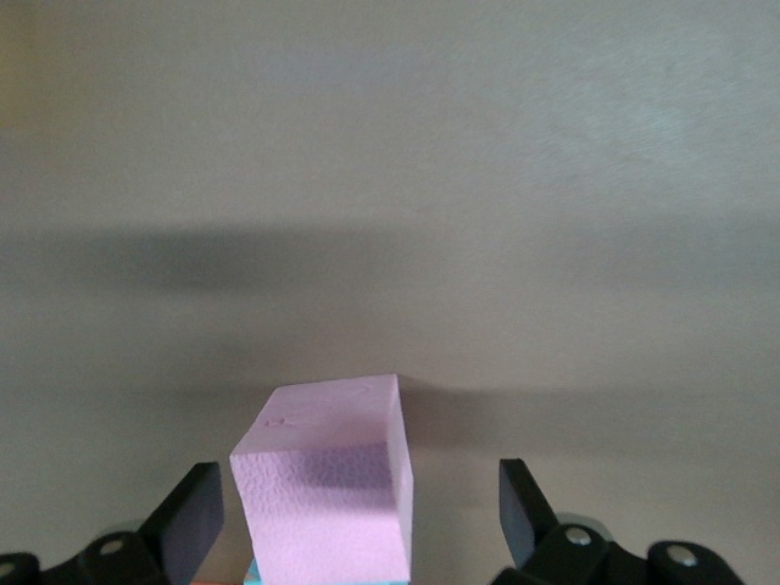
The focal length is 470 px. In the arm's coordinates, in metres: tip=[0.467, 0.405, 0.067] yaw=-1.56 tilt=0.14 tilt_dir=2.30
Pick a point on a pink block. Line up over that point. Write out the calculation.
Pink block: pixel (329, 482)
Where the gripper would land: (363, 459)
Gap right in the image ≈ -0.012 m
Gap up in the image ≈ -0.009 m
Image right, in the arm's axes = (cos(yaw), sin(yaw)) = (cos(-1.56), sin(-1.56)) = (0.011, -1.000)
Image up, in the arm's axes = (-sin(yaw), cos(yaw)) = (1.000, 0.011)
Move = gap right · image right + gap up · image up = -0.012 · (0.011, -1.000) + (-0.009) · (1.000, 0.011) = (-0.009, 0.012) m
Goal = tip + move = (0.467, 0.405) + (-0.009, 0.012) = (0.458, 0.417) m
Length of the move = √((-0.009)² + 0.012²) = 0.015 m
Lined up before moving (within 0.02 m)? 0.015 < 0.02, so yes
